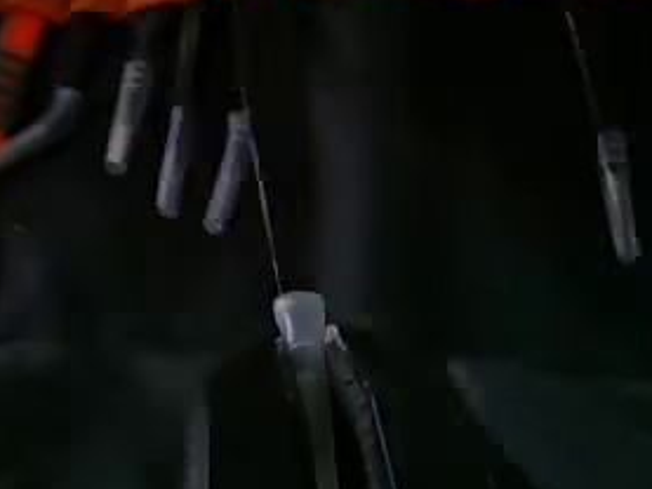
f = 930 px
[request] The spot at pixel (646, 203) — depth?
[reply] roughly 16.0 cm
[request] Check whether the distance from the camera to the spot at pixel (88, 311) is below 30 cm. (yes/no)
[reply] yes
[request] Compared with the spot at pixel (476, 452), is the spot at pixel (213, 109) closer to the camera? (yes/no)
[reply] no
